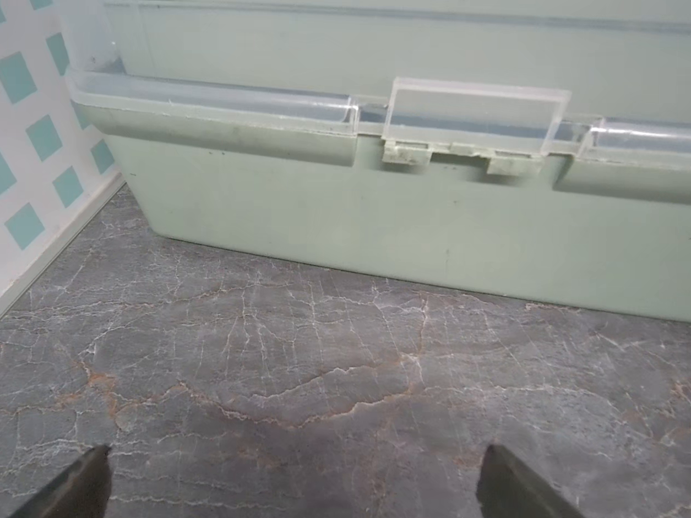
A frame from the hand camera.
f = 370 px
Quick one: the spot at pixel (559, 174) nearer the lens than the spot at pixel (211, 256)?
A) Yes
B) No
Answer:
A) Yes
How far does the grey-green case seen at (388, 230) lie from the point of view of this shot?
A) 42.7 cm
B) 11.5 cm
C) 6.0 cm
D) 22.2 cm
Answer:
D) 22.2 cm
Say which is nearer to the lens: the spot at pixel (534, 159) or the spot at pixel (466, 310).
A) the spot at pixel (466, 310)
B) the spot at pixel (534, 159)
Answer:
B) the spot at pixel (534, 159)
